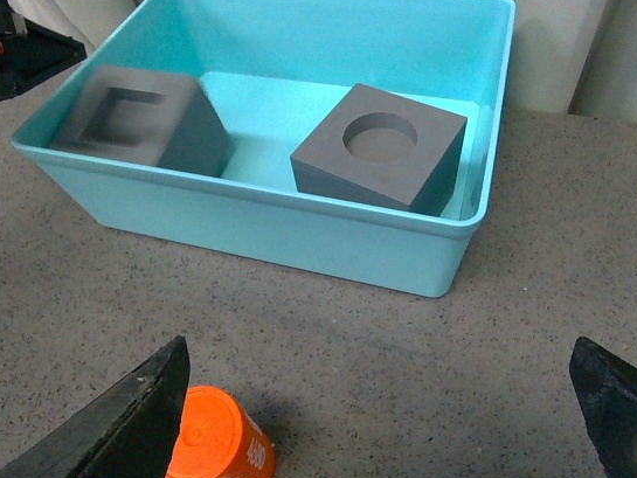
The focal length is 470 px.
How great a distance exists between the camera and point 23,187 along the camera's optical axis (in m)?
0.45

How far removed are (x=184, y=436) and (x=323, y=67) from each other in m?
0.37

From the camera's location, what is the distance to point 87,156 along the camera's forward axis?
0.31 metres

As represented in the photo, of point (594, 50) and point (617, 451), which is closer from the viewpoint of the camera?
point (617, 451)

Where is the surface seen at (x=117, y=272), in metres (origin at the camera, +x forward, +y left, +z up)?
(0.375, 0.160, -0.027)

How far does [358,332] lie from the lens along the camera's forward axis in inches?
12.58

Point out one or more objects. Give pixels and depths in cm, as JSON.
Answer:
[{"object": "orange cylinder", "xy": [219, 462], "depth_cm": 20.6}]

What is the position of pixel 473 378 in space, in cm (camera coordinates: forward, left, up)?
(29.2, -9.9, -8.9)

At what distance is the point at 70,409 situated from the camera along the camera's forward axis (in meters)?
0.31

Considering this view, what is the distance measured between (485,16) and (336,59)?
0.14 meters

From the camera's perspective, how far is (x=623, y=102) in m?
0.42

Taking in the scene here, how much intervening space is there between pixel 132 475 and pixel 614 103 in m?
0.50

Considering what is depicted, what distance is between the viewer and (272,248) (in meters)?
0.33

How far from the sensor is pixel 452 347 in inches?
12.03

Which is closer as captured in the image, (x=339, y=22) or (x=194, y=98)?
(x=194, y=98)

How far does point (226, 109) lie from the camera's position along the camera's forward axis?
477mm

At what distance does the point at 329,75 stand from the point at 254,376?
1.009 feet

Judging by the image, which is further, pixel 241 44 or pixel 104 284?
pixel 241 44
